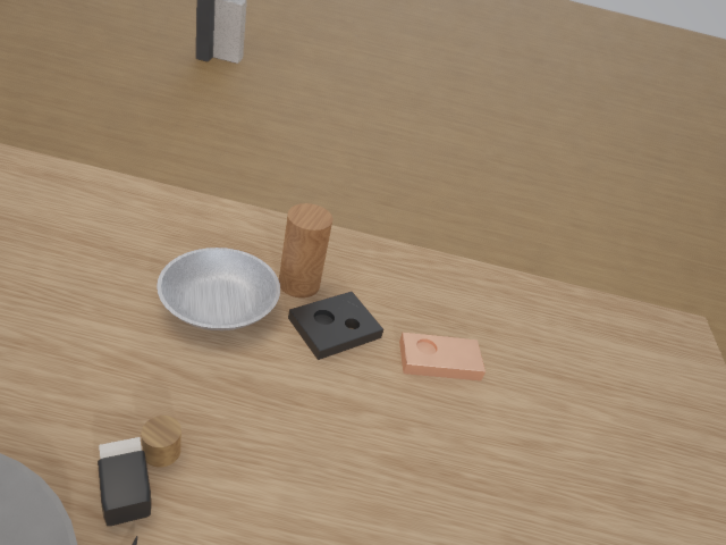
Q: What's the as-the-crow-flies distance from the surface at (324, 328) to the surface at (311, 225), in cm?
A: about 8cm
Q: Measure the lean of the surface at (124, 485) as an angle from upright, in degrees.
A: about 90 degrees
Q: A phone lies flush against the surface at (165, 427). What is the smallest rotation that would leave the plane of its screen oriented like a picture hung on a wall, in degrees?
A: about 90 degrees
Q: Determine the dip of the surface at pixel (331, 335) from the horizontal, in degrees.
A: about 0 degrees
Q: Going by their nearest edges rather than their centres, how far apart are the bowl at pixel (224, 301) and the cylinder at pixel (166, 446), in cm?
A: about 8cm
